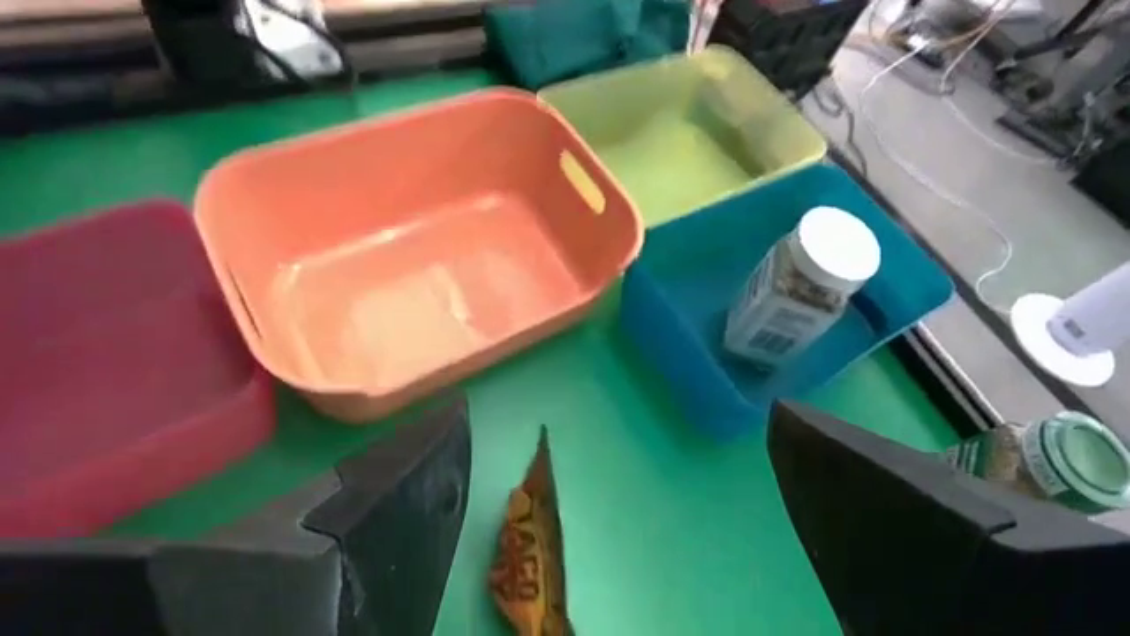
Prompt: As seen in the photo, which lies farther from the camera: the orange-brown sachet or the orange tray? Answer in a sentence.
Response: The orange tray is further.

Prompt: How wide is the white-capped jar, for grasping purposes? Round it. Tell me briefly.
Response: 5 centimetres or so.

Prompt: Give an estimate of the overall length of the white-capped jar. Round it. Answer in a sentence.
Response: It measures roughly 10 centimetres.

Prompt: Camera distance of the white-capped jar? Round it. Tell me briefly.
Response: Roughly 30 centimetres from the viewpoint.

